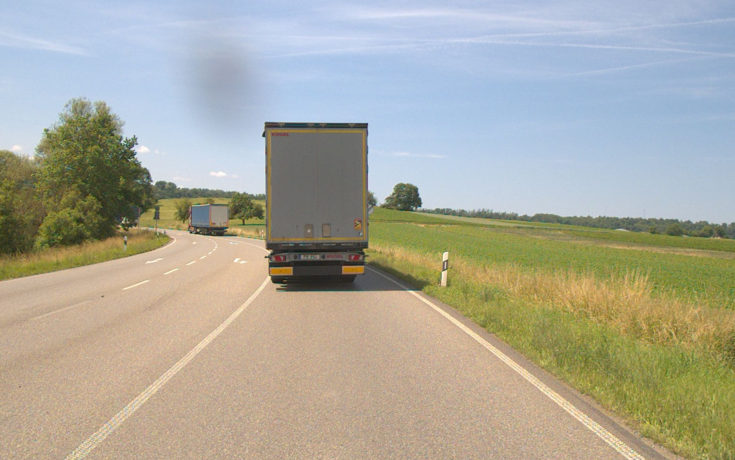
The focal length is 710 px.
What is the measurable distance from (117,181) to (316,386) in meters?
71.9

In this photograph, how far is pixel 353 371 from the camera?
781cm

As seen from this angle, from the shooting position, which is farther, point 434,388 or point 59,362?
point 59,362

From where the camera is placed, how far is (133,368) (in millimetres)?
7756

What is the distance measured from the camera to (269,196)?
663 inches

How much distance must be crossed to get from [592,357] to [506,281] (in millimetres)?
9220

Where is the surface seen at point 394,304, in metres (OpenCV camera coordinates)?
(0.55, 1.46, 14.63)

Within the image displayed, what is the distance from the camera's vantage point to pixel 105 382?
707 cm

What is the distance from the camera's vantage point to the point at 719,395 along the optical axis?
263 inches

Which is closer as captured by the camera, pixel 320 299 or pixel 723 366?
pixel 723 366

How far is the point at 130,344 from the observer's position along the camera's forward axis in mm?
9485

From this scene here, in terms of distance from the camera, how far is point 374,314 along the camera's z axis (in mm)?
12987

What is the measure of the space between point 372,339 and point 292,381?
2926 mm

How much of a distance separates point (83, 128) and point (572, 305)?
7008 cm

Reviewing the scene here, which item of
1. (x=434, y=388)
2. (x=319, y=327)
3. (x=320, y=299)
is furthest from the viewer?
(x=320, y=299)

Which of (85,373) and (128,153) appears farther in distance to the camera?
(128,153)

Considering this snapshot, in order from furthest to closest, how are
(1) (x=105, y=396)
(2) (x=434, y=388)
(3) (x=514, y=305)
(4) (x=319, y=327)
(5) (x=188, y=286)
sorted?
(5) (x=188, y=286), (3) (x=514, y=305), (4) (x=319, y=327), (2) (x=434, y=388), (1) (x=105, y=396)

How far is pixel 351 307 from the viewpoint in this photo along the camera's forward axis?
46.4ft

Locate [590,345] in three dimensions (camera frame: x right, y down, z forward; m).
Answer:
(2.52, 1.25, 8.10)

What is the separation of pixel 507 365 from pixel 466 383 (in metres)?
1.15

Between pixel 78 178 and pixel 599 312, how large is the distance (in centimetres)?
7143

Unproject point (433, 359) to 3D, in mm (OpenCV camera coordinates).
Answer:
(796, 1488, 8602)

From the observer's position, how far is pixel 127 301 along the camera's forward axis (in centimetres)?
1511
